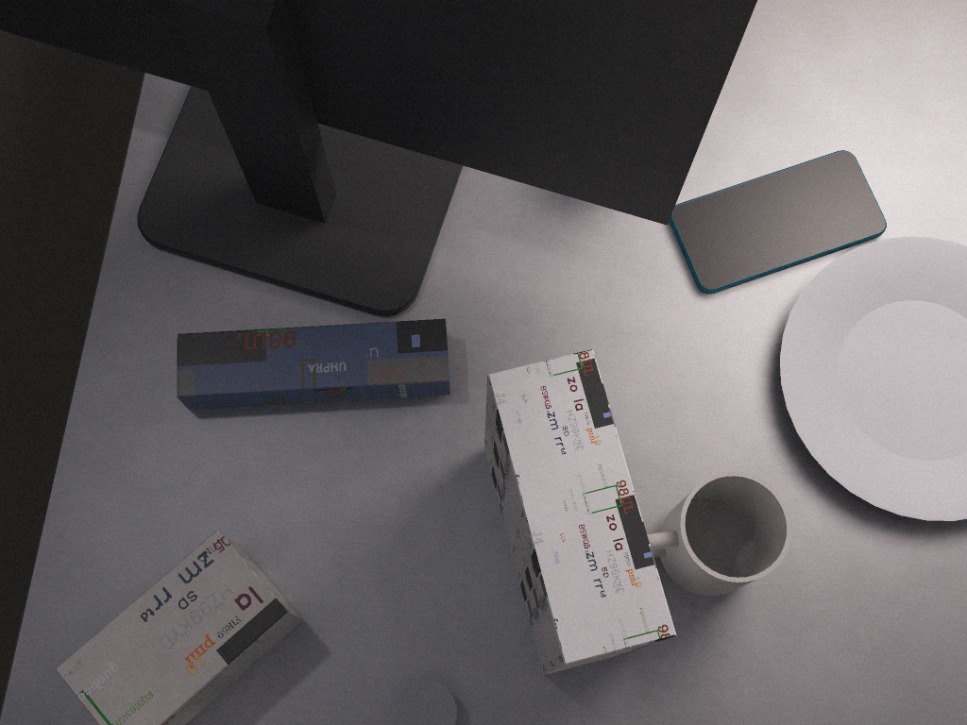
depth to the spot at <191, 364> = 0.842m.
depth of the box located at <313, 364> = 0.843m.
how much farther the phone located at <776, 221> is than the monitor located at <409, 86> = 0.195m.
lens-to-spot at <330, 132> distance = 0.923m.
